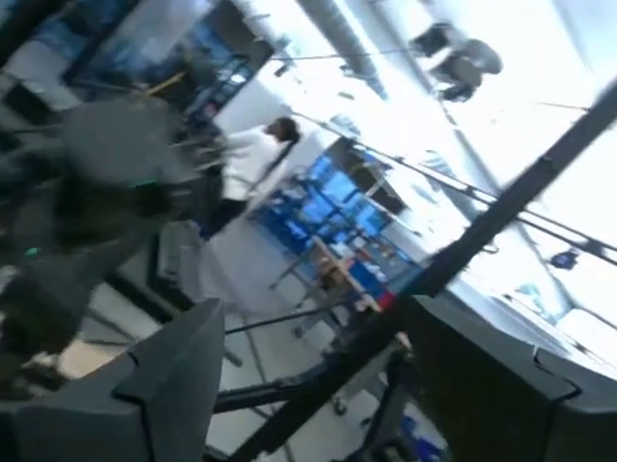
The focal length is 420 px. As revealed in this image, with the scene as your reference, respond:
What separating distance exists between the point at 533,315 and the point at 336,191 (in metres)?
2.44

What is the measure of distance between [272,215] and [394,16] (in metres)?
2.42

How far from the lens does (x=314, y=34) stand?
4.31m

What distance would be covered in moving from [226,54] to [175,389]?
4.71 m

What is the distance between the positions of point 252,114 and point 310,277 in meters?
1.95

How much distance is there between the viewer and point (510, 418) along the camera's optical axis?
6.9 centimetres

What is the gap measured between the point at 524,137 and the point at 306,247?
242.7 cm

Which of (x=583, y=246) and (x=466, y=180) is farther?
(x=466, y=180)

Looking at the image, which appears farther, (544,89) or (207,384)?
(544,89)

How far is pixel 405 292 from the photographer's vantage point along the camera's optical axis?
23.41 inches

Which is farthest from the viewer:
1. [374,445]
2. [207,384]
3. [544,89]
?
[544,89]

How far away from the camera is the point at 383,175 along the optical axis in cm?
476.7

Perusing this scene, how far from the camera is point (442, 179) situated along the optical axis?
14.520 feet

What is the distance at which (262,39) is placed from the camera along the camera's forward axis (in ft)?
14.12

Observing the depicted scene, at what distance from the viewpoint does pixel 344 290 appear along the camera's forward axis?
4.78 m

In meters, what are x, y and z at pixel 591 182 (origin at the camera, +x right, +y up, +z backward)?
(2.100, 0.364, -3.306)

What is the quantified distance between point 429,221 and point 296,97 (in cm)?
196.5

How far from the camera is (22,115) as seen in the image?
29.42 inches

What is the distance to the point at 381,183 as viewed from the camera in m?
4.79

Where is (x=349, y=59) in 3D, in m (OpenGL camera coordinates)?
(0.395, 1.684, -4.204)

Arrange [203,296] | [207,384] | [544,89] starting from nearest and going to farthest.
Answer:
1. [207,384]
2. [203,296]
3. [544,89]

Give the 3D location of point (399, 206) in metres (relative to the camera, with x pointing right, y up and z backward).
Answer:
(0.988, 0.264, -4.758)

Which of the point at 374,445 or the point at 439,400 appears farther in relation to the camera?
the point at 374,445
